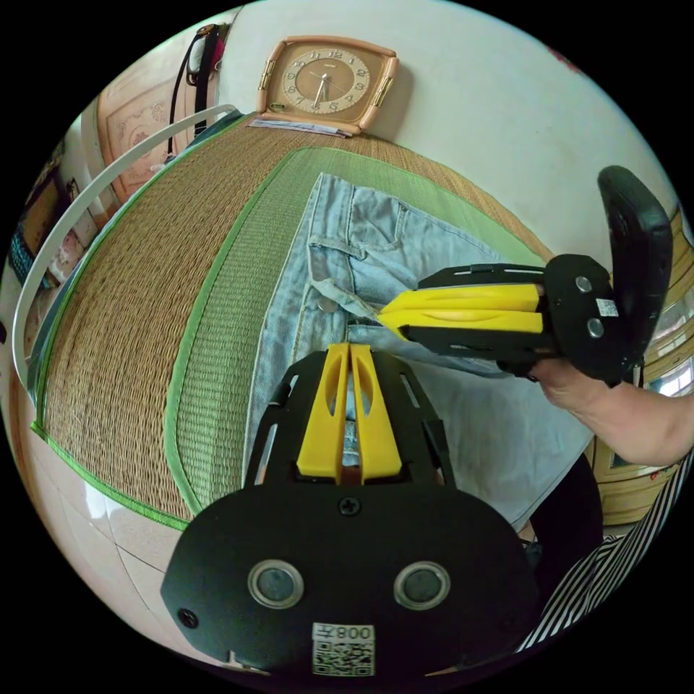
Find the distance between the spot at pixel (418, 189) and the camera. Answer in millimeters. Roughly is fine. 441
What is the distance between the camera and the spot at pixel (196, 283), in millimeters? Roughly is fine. 206
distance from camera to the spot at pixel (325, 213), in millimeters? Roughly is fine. 271
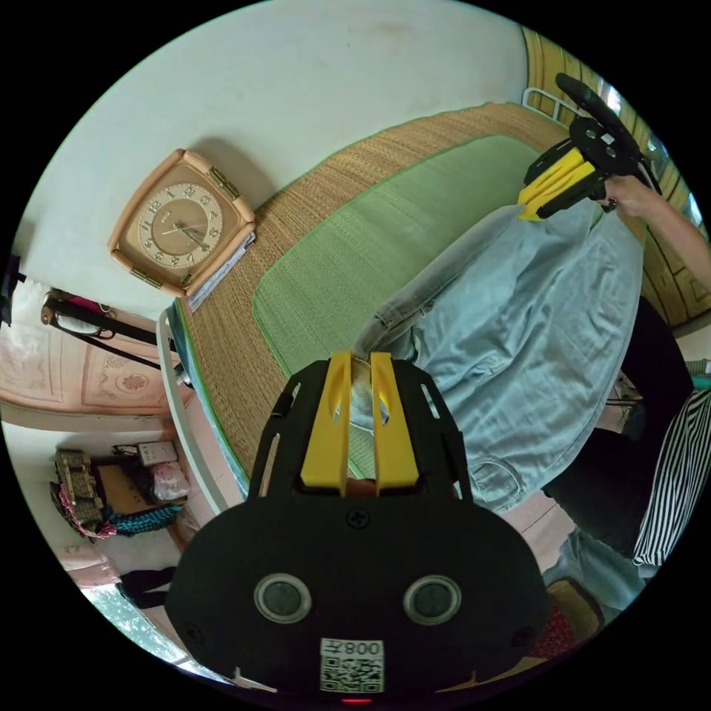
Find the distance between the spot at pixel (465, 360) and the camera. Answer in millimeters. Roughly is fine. 389
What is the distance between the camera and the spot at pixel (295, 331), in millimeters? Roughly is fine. 520
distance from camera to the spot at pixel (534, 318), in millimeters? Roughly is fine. 341
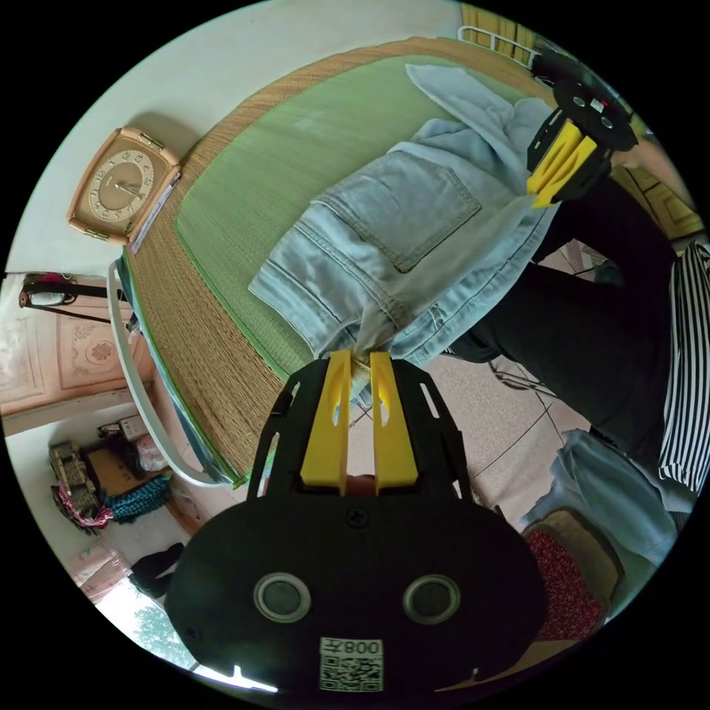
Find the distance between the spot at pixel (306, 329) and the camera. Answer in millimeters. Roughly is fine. 356
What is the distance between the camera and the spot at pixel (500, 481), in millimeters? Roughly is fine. 1006
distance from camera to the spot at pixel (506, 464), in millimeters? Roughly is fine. 989
